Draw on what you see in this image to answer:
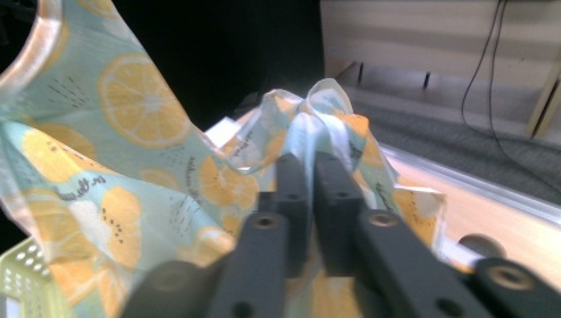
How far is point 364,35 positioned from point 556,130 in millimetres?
950

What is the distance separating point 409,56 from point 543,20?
1.609 feet

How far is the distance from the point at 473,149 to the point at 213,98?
1.195 metres

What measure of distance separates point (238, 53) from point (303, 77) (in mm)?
368

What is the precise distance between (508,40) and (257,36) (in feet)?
3.243

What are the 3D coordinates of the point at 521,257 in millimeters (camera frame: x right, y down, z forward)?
(285, 117, 337)

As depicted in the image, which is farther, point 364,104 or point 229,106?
point 364,104

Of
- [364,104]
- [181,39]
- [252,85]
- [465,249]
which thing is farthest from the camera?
[364,104]

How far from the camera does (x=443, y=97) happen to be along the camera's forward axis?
1578 mm

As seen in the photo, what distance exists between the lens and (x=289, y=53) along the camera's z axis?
4.381 feet

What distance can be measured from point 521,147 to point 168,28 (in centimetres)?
152.3

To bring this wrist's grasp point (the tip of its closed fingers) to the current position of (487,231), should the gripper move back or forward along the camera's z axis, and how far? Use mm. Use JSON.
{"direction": "forward", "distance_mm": 258}

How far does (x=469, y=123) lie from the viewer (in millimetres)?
1392

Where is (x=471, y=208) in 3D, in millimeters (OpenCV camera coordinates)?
(267, 70, 398)

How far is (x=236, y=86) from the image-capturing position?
133.9 cm

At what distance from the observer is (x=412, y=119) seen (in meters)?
1.521

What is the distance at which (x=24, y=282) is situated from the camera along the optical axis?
40.6 centimetres

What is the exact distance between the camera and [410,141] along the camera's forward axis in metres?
1.424

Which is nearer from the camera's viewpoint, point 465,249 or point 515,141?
point 465,249

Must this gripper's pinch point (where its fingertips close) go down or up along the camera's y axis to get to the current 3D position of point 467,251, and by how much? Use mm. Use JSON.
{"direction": "down", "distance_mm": 104}

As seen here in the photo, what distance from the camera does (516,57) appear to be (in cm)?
112.8

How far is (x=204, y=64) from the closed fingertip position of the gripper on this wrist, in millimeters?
1208

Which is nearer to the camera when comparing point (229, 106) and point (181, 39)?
point (181, 39)

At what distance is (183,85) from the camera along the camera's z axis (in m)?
1.189

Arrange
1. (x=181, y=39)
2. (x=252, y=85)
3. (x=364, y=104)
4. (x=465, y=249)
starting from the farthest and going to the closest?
(x=364, y=104)
(x=252, y=85)
(x=181, y=39)
(x=465, y=249)

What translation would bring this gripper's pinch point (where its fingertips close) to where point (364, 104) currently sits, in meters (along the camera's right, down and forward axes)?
(0.498, -0.333, 1.610)

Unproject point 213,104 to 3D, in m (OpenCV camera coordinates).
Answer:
(-0.303, -0.249, 1.315)
